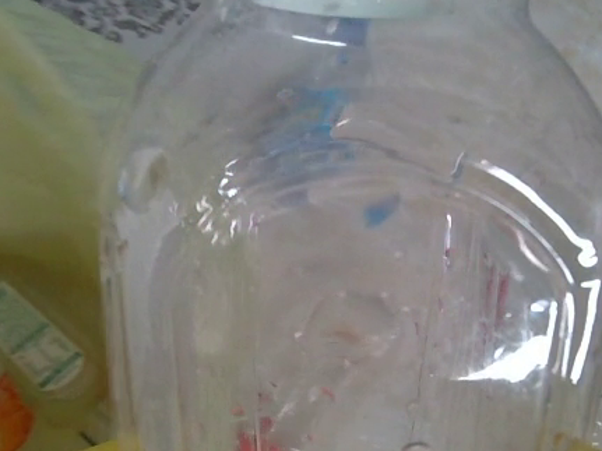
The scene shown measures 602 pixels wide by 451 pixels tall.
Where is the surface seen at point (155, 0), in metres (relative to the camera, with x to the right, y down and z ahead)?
(-0.111, -0.173, 0.443)

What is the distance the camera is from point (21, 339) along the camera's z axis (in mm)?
346

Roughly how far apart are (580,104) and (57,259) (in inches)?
19.07

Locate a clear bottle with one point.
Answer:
(366, 267)

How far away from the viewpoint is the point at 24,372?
339 millimetres

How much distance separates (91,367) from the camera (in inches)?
13.98

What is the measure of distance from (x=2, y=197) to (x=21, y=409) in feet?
0.415

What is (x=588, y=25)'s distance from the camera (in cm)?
58.2

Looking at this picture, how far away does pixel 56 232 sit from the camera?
1.059ft

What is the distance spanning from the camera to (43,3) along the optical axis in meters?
0.408

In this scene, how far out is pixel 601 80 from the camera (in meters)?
0.557

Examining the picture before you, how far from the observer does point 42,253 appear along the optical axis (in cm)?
34.7

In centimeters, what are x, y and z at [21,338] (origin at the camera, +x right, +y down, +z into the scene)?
(-17.1, 7.0, 34.6)

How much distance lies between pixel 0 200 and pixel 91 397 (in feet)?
0.458
